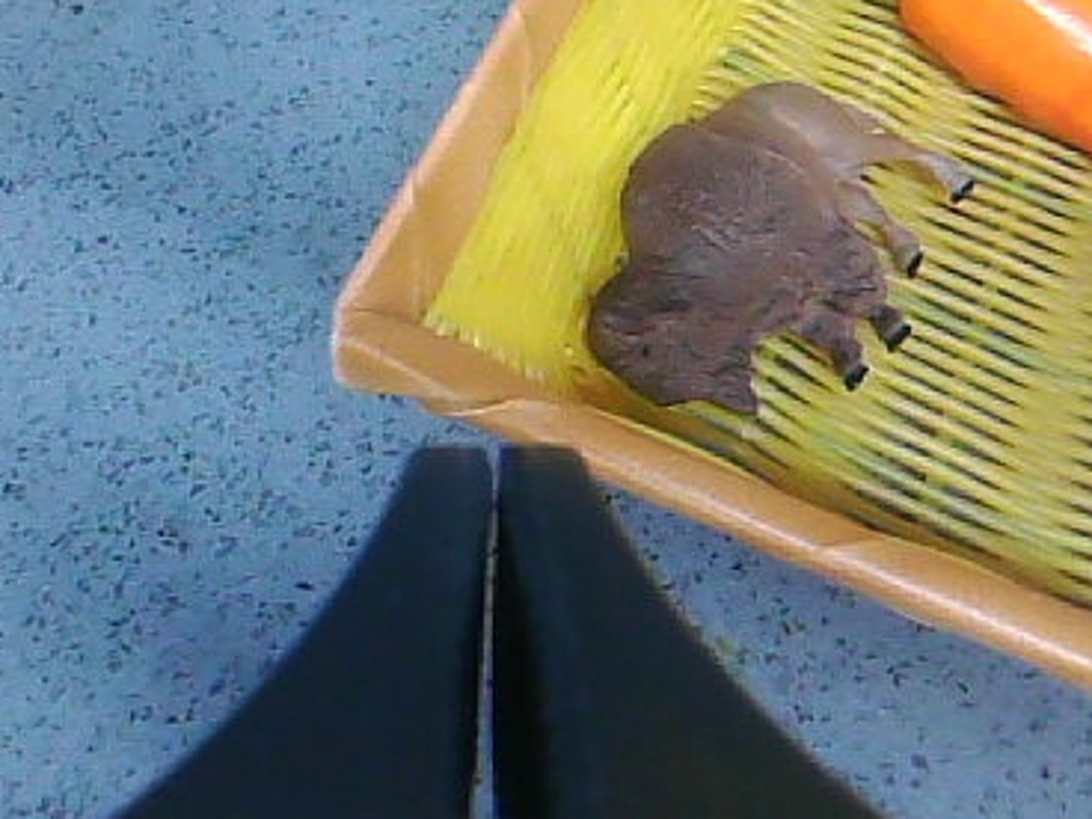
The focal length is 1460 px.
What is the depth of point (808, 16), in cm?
35.4
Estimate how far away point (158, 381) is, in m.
0.307
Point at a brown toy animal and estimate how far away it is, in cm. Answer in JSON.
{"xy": [749, 206], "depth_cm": 28.5}
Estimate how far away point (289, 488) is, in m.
0.296
